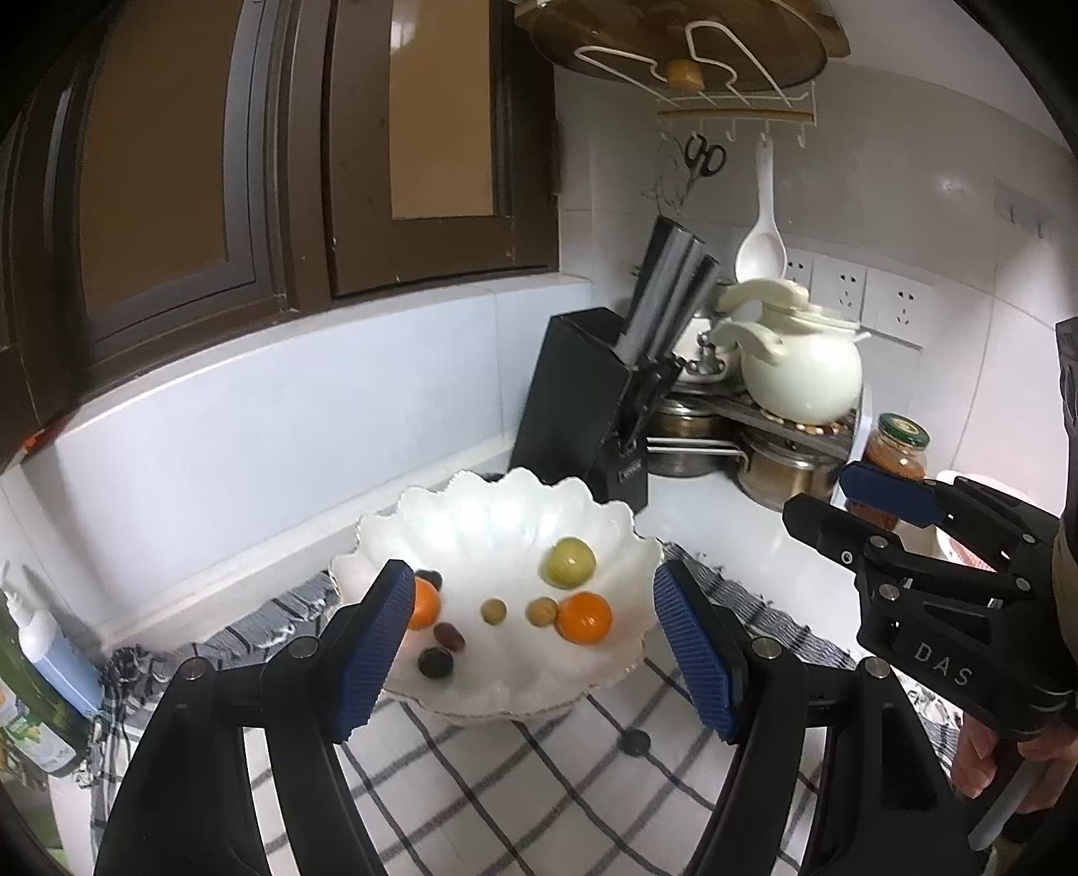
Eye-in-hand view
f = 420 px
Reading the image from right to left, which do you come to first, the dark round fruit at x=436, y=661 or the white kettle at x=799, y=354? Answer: The white kettle
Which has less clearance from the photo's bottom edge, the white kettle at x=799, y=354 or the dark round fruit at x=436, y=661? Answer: The dark round fruit
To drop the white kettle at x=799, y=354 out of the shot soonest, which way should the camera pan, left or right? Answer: Left
